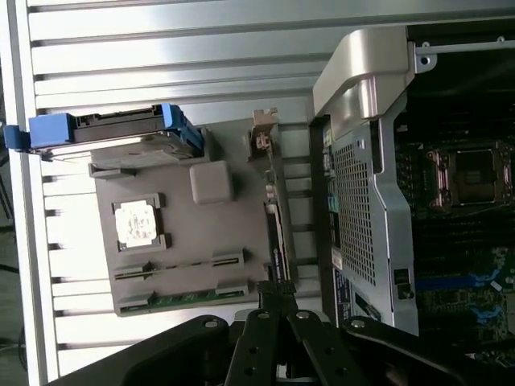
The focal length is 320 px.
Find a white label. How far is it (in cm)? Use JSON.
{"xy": [134, 216], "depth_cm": 34.8}
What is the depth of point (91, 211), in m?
0.369
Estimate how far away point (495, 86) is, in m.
0.328
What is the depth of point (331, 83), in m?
0.249
